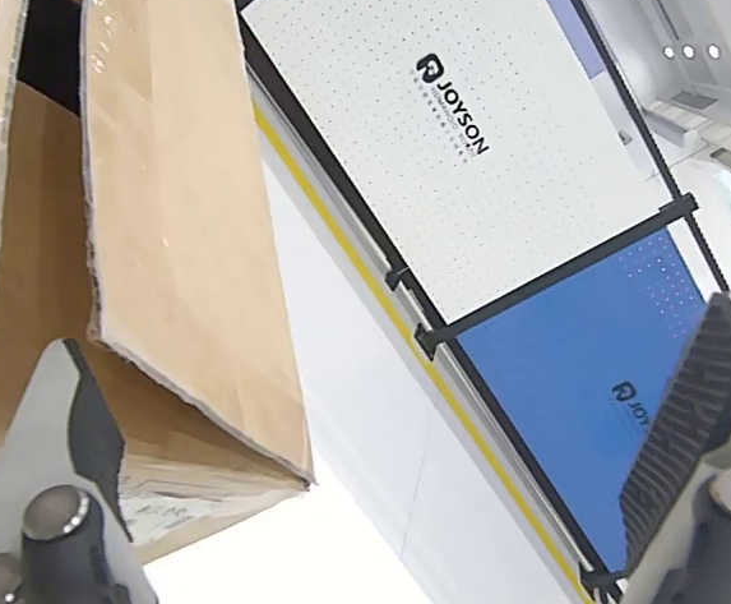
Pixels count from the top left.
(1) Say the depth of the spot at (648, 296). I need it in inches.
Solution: Roughly 89.2 inches
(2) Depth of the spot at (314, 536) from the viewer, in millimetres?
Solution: Roughly 437 millimetres
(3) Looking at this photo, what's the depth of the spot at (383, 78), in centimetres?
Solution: Roughly 225.7 centimetres
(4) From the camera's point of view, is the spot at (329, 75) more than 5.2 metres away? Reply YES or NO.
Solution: NO
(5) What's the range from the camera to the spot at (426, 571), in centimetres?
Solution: Roughly 168.5 centimetres
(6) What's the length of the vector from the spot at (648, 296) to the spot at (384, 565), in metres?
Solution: Roughly 2.081 metres
